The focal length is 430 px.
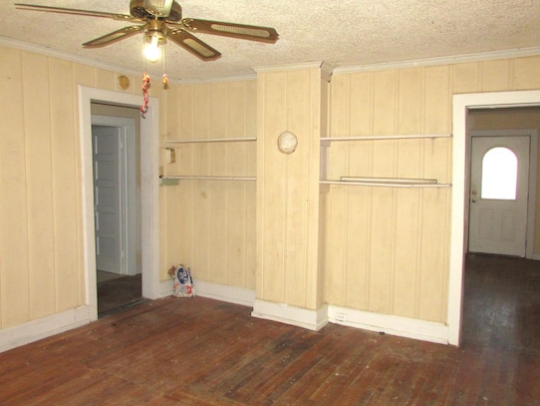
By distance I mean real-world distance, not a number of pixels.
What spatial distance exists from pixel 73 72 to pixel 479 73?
136 inches

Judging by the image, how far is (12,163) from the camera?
342 centimetres

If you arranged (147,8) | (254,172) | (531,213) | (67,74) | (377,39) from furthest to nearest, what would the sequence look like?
(531,213), (254,172), (67,74), (377,39), (147,8)

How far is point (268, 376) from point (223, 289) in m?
1.77

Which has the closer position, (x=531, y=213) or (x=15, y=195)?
(x=15, y=195)

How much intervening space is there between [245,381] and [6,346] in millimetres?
1955

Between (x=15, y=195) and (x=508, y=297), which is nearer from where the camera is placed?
(x=15, y=195)

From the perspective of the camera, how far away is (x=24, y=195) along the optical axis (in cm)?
351

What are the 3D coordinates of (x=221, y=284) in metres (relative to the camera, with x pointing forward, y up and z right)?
(4.77, -0.91, -0.53)

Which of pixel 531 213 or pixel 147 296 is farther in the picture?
pixel 531 213

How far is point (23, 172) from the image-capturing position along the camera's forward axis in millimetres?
3497

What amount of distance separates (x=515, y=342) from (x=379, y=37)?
282 cm

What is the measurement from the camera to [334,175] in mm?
4028

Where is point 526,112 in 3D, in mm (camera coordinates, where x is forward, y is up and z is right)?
(6729, 1470, 4158)

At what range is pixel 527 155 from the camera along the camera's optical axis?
6.72 m

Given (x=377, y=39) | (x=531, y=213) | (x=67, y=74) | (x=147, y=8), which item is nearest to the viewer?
(x=147, y=8)

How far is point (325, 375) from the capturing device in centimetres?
309

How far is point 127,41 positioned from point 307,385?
2848 mm

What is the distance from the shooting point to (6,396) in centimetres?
283

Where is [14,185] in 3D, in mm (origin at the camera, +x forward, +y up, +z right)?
(3442, 144, -2025)

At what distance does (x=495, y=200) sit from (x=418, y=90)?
4310 millimetres

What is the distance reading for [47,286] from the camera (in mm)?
3715

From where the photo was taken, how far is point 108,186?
5862 millimetres
